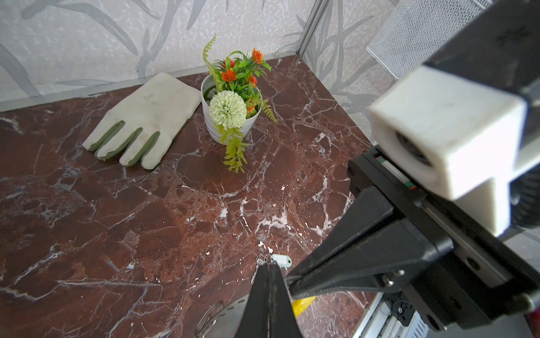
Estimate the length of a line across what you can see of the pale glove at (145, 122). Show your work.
Physical size ≈ 14.0 cm
Edges: (117, 103), (172, 141)
Size in pixels = √((172 - 117)² + (141 - 103)²) = 67 px
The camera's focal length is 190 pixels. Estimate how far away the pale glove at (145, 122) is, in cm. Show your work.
Depth = focal length × physical size / size in pixels = 190 × 14.0 / 67 = 39.7 cm
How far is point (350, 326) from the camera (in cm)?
39.2
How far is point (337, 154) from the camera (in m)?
0.595
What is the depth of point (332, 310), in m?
0.393
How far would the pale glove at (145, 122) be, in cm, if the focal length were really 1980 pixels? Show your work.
Depth = focal length × physical size / size in pixels = 1980 × 14.0 / 67 = 413.7 cm
